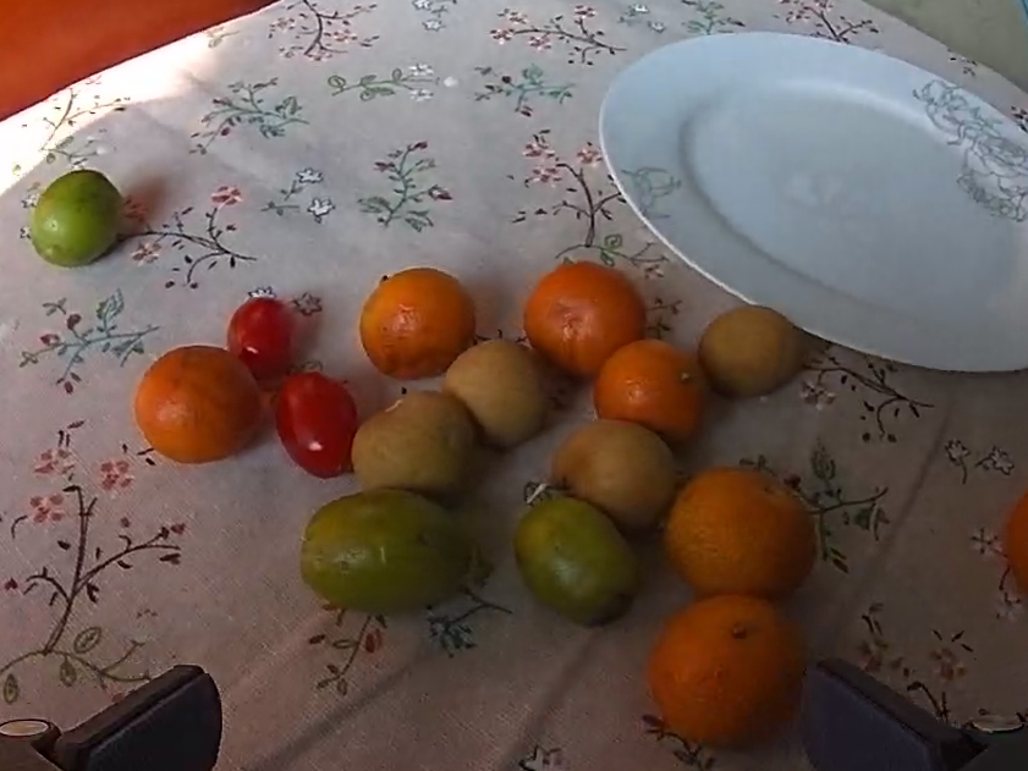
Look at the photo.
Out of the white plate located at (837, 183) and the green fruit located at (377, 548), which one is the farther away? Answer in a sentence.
The white plate is the farther one.
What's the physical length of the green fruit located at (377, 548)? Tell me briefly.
38 millimetres, roughly.
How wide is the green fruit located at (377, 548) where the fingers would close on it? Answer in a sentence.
I'd put it at 27 millimetres.
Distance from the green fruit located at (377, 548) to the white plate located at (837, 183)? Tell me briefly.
235 millimetres
